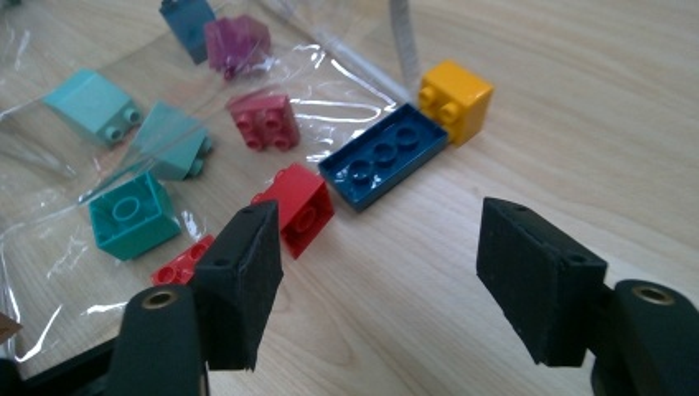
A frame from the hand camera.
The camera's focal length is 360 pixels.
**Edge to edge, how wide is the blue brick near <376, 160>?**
0.032 m

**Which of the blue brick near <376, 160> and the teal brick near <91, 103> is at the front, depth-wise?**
The blue brick

